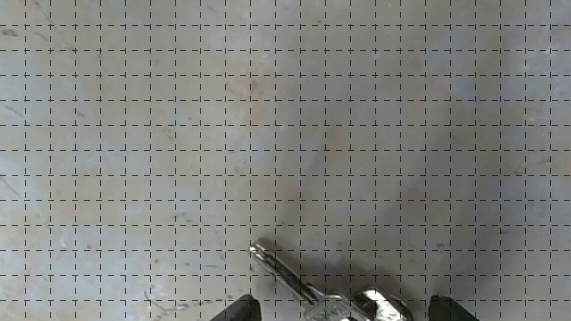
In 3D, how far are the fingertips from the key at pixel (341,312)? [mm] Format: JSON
{"result_mm": 3}
